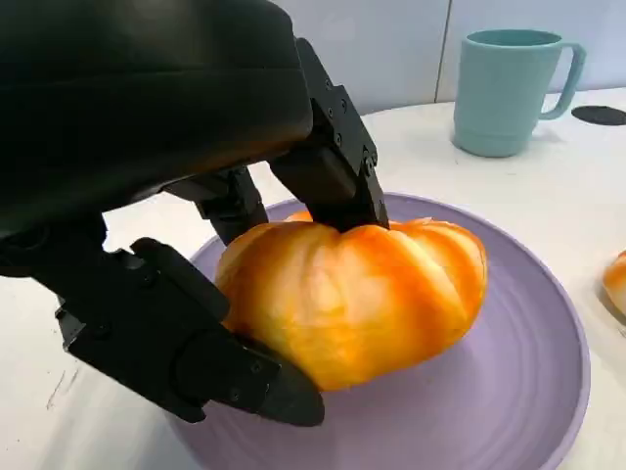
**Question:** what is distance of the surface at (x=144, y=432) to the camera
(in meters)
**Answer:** 0.169 meters.

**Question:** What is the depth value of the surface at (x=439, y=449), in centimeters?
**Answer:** 15.0 centimeters.

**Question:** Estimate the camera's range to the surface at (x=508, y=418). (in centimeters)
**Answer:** 15.4 centimeters.

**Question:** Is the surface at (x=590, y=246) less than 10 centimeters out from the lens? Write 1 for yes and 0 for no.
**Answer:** 0

